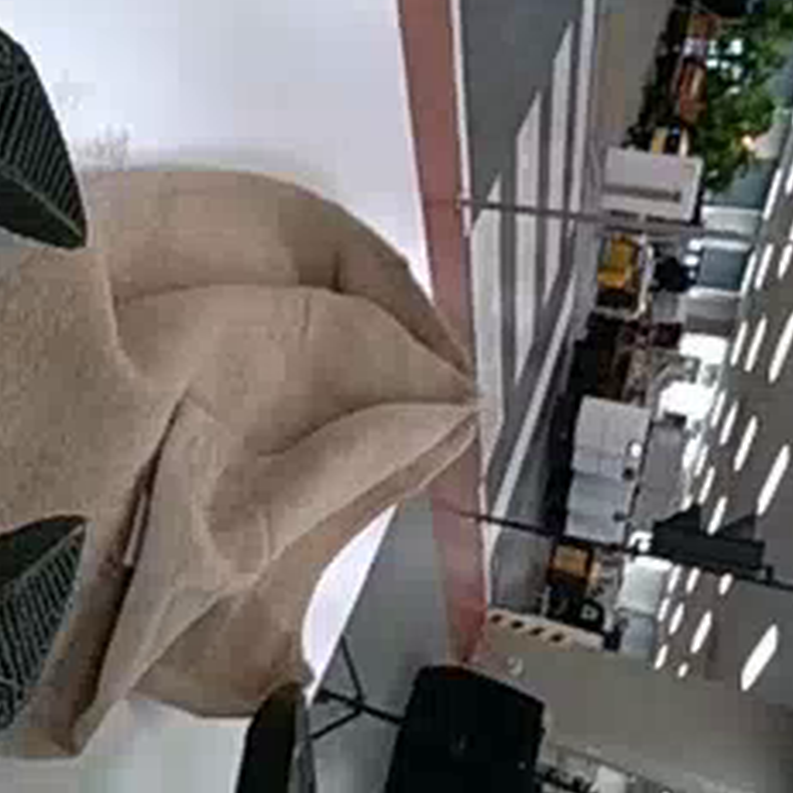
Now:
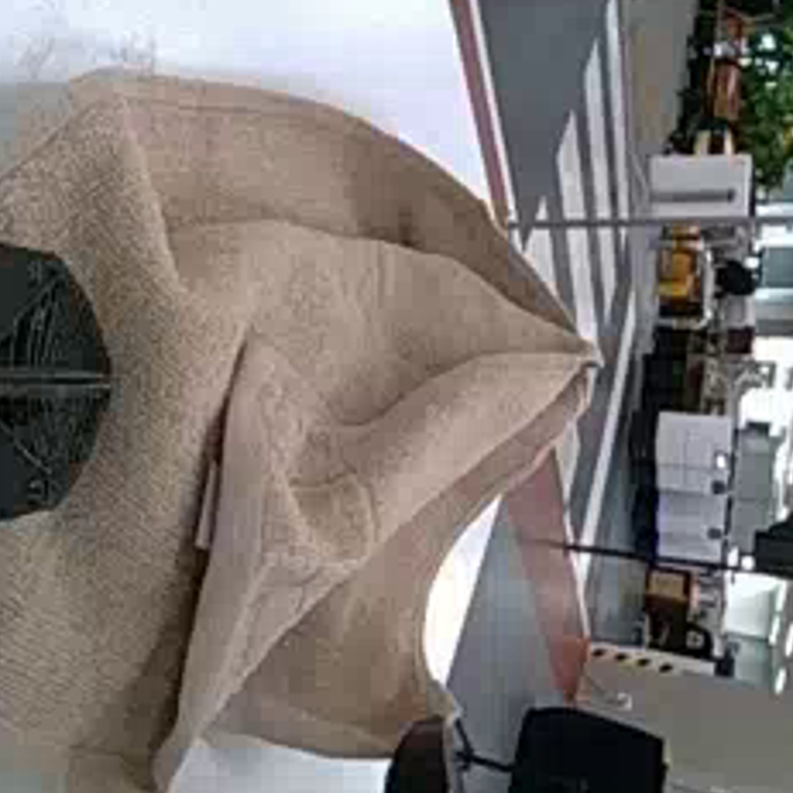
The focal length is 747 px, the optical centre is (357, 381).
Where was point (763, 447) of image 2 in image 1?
[674, 441]
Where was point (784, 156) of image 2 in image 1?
[734, 162]
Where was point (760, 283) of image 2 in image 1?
[695, 281]
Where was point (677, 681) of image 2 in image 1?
[564, 652]
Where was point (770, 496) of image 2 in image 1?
[675, 486]
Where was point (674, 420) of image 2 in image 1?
[596, 406]
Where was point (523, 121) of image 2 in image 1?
[488, 101]
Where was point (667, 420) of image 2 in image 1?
[589, 406]
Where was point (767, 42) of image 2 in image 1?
[735, 47]
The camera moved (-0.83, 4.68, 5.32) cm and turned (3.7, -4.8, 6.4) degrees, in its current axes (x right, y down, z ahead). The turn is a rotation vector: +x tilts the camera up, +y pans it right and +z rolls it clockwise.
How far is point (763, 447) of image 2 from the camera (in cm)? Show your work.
In image 1: (674, 441)
Lens distortion: small
With the camera's turn undone = (674, 441) rotated by (-3.7, 4.8, -6.4) degrees = (761, 452)
Shift in y = 452 - 447 = 5 px, too small to triangulate
Estimated depth: about 933.8 cm
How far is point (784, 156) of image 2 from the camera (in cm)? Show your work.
In image 1: (734, 162)
Lens distortion: small
With the camera's turn undone = (734, 162) rotated by (-3.7, 4.8, -6.4) degrees = (782, 160)
Shift in y = 160 - 156 = 4 px, too small to triangulate
Estimated depth: about 920.2 cm
